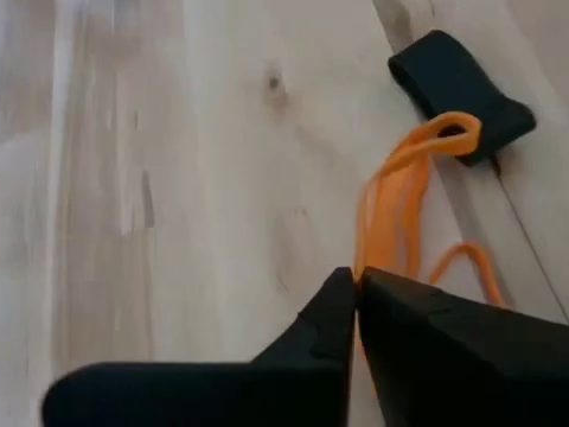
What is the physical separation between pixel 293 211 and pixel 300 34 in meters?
0.082

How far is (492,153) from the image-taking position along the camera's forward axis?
113mm

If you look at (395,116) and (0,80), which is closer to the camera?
(395,116)

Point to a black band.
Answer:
[462,93]

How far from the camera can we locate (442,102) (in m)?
0.121

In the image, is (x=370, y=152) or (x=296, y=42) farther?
(x=296, y=42)

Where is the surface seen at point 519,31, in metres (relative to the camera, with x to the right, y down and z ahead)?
(0.085, -0.066, 0.131)

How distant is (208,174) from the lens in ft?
0.546

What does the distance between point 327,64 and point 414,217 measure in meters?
0.077

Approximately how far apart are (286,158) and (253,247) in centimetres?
3.7

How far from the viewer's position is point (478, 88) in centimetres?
11.8

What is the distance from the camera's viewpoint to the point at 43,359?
0.561 feet

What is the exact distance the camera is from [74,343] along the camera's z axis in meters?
0.168

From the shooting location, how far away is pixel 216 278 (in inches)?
5.90

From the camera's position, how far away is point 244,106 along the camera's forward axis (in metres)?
0.170

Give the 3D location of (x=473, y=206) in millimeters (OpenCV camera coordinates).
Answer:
(62, -2, 120)

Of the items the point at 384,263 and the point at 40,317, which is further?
the point at 40,317

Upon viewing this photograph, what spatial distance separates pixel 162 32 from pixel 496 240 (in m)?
0.188

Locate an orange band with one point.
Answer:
(397, 214)
